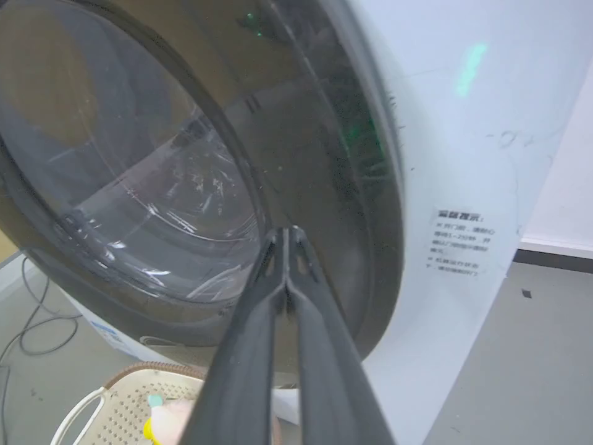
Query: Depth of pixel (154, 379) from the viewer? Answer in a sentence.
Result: In camera coordinates, pixel (154, 379) has a depth of 48.7 cm.
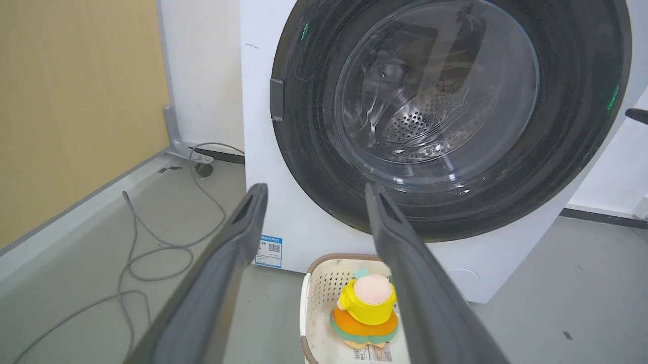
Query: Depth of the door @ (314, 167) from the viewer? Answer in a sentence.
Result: In camera coordinates, the door @ (314, 167) has a depth of 43.0 cm.
